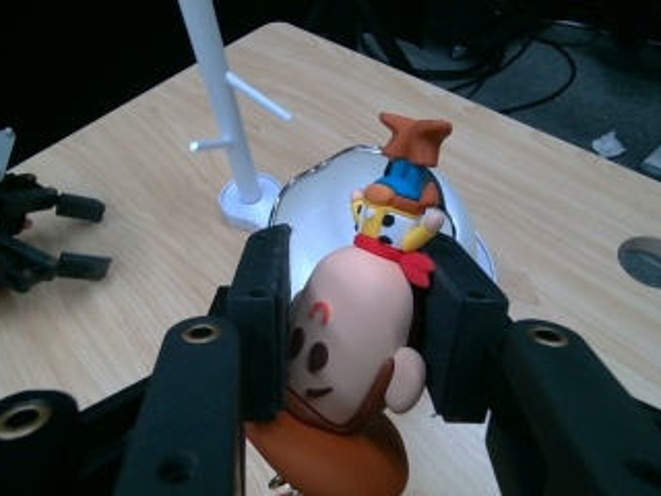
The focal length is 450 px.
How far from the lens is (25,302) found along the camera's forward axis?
0.378m

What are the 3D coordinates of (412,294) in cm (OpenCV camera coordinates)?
(1.6, 0.9, 9.1)

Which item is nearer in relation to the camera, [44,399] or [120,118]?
[44,399]

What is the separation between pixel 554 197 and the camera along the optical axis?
397 millimetres

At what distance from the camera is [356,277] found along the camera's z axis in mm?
87

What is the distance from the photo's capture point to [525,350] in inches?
2.64

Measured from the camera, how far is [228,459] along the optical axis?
4.7cm

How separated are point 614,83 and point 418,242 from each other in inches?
66.35

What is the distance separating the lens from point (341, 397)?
8.3cm

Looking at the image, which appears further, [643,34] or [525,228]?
[643,34]

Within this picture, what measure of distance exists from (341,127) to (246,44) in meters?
0.228

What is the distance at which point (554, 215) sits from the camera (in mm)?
384

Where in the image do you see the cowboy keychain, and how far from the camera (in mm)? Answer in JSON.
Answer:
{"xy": [360, 319], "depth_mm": 84}

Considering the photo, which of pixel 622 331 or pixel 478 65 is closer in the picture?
pixel 622 331

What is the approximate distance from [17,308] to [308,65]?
1.360 feet

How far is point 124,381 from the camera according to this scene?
0.327m

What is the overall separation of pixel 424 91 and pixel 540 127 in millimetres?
1009

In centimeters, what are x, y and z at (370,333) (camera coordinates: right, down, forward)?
(0.7, 1.6, 8.3)
